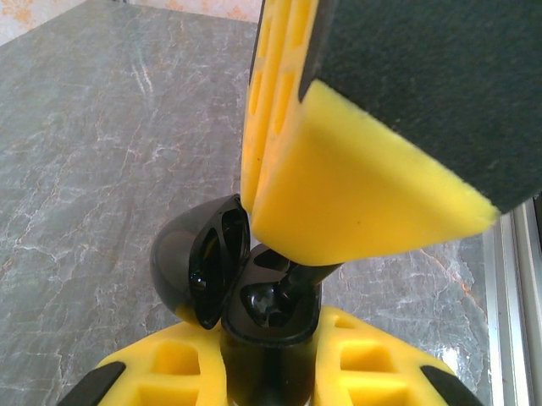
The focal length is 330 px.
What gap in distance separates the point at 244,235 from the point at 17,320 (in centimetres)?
24.5

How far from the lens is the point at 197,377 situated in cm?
5.8

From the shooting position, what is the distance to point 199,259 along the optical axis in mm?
67

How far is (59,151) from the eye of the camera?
36.4 cm

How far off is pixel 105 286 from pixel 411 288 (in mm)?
243

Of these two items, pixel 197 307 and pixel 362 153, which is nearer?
pixel 362 153

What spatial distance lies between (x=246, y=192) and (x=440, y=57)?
0.049m

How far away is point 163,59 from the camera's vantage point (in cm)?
49.7

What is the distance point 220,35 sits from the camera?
1.797 feet

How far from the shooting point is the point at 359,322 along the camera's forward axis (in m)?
0.077

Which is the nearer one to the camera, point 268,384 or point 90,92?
point 268,384

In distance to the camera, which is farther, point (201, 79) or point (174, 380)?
point (201, 79)

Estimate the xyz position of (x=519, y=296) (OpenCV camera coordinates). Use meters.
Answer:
(0.198, 0.073, 0.259)

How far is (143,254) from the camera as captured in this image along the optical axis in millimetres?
282

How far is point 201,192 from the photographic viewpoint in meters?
0.327

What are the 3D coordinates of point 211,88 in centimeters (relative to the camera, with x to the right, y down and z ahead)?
(-7.5, -15.5, 44.6)

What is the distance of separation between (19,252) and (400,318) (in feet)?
1.042

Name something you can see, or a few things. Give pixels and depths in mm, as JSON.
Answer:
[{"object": "black earbud", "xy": [309, 272], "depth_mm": 72}]
